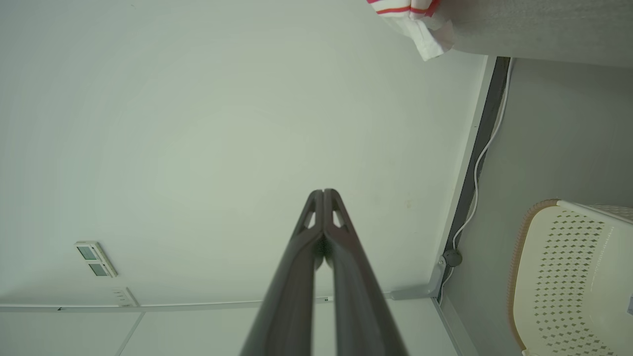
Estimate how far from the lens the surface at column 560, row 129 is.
Maybe 0.443 meters.
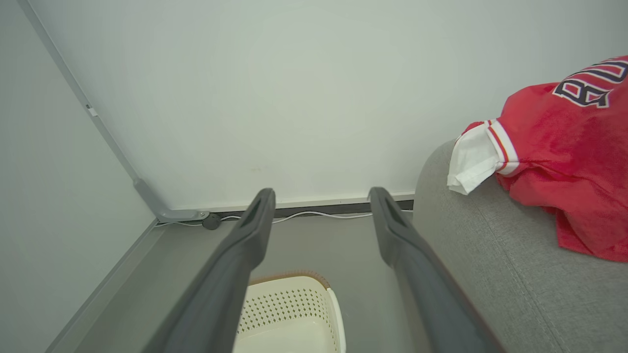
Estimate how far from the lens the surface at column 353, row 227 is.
Maybe 0.705 meters.
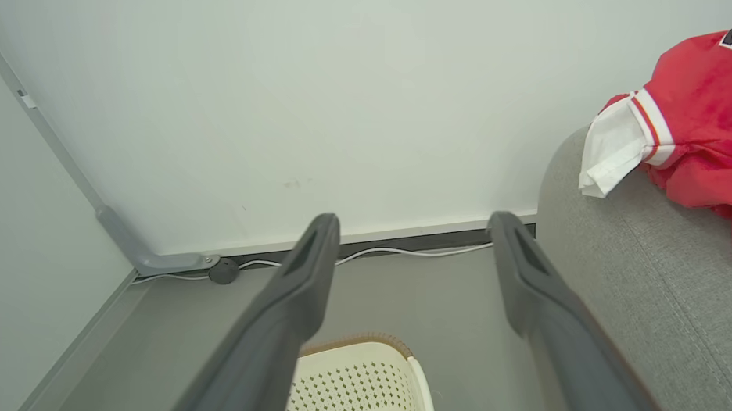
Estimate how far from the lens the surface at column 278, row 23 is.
Maybe 0.576 meters.
